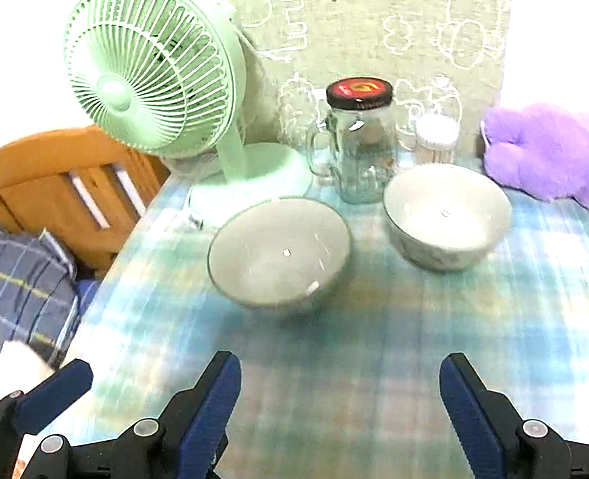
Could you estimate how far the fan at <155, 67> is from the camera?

Along the camera's viewing axis, the fan at <155, 67> is 24 cm out.

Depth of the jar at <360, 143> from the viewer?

From the viewpoint of this photo, the jar at <360, 143> is 35 cm away.

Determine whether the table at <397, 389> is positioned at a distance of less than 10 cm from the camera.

no

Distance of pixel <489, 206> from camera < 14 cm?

no

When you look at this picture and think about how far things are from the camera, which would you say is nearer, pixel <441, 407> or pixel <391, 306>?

Comparing pixel <441, 407> with pixel <391, 306>, the nearer to the camera is pixel <441, 407>.

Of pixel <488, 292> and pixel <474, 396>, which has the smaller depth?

In this photo, of pixel <488, 292> and pixel <474, 396>, the one closer to the camera is pixel <474, 396>.

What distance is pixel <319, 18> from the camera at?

The distance between the lens and pixel <319, 18> is 38 cm.

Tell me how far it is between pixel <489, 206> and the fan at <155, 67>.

Pixel <489, 206> and the fan at <155, 67> are 33 cm apart.

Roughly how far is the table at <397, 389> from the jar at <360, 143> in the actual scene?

The Euclidean distance from the table at <397, 389> to the jar at <360, 143> measures 25 cm.

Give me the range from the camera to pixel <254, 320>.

From the lens, pixel <254, 320> is about 33 cm away.

